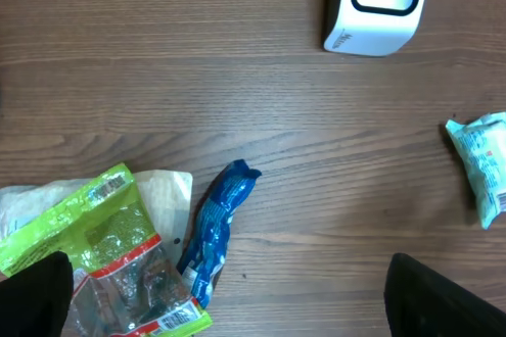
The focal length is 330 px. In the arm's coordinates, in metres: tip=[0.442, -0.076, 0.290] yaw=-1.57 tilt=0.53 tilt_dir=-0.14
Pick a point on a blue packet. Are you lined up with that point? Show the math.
Blue packet: pixel (217, 225)
Spot straight below the gripper: (202, 199)
Error right in the image: about 0.016 m
Error up in the image: about -0.024 m
Image right, in the arm's axes = (cos(yaw), sin(yaw)) = (cos(-1.57), sin(-1.57)) = (0.001, -1.000)
Image up, in the arm's axes = (-sin(yaw), cos(yaw)) = (1.000, 0.001)
Move = error right * image right + error up * image up = 0.016 * (0.001, -1.000) + (-0.024) * (1.000, 0.001) = (-0.024, -0.016) m
Goal = tip + move = (0.442, -0.076) + (-0.024, -0.016) = (0.418, -0.092) m
Distance to move = sqrt((-0.024)^2 + (-0.016)^2) = 0.029 m
Lined up (within 0.02 m)? 0.029 >= 0.02, so no
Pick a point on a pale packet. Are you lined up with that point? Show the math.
Pale packet: pixel (164, 196)
Spot straight below the gripper: (202, 199)
Error right in the image: about -0.043 m
Error up in the image: about 0.004 m
Image right, in the arm's axes = (cos(yaw), sin(yaw)) = (cos(-1.57), sin(-1.57)) = (0.001, -1.000)
Image up, in the arm's axes = (-sin(yaw), cos(yaw)) = (1.000, 0.001)
Move = error right * image right + error up * image up = -0.043 * (0.001, -1.000) + 0.004 * (1.000, 0.001) = (0.004, 0.043) m
Goal = tip + move = (0.442, -0.076) + (0.004, 0.043) = (0.446, -0.033) m
Distance to move = sqrt(0.004^2 + 0.043^2) = 0.043 m
Lined up (within 0.02 m)? 0.043 >= 0.02, so no
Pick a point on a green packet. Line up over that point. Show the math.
Green packet: pixel (90, 230)
Spot straight below the gripper: (202, 199)
Error right in the image: about -0.107 m
Error up in the image: about -0.026 m
Image right, in the arm's axes = (cos(yaw), sin(yaw)) = (cos(-1.57), sin(-1.57)) = (0.001, -1.000)
Image up, in the arm's axes = (-sin(yaw), cos(yaw)) = (1.000, 0.001)
Move = error right * image right + error up * image up = -0.107 * (0.001, -1.000) + (-0.026) * (1.000, 0.001) = (-0.026, 0.107) m
Goal = tip + move = (0.442, -0.076) + (-0.026, 0.107) = (0.416, 0.031) m
Distance to move = sqrt((-0.026)^2 + 0.107^2) = 0.110 m
Lined up before moving (within 0.02 m)? 0.110 >= 0.02, so no
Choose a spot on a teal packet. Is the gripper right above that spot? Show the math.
Teal packet: pixel (497, 165)
Spot straight below the gripper: (202, 199)
Error right in the image: about 0.327 m
Error up in the image: about 0.043 m
Image right, in the arm's axes = (cos(yaw), sin(yaw)) = (cos(-1.57), sin(-1.57)) = (0.001, -1.000)
Image up, in the arm's axes = (-sin(yaw), cos(yaw)) = (1.000, 0.001)
Move = error right * image right + error up * image up = 0.327 * (0.001, -1.000) + 0.043 * (1.000, 0.001) = (0.043, -0.327) m
Goal = tip + move = (0.442, -0.076) + (0.043, -0.327) = (0.485, -0.403) m
Distance to move = sqrt(0.043^2 + (-0.327)^2) = 0.330 m
Lined up (within 0.02 m)? 0.330 >= 0.02, so no
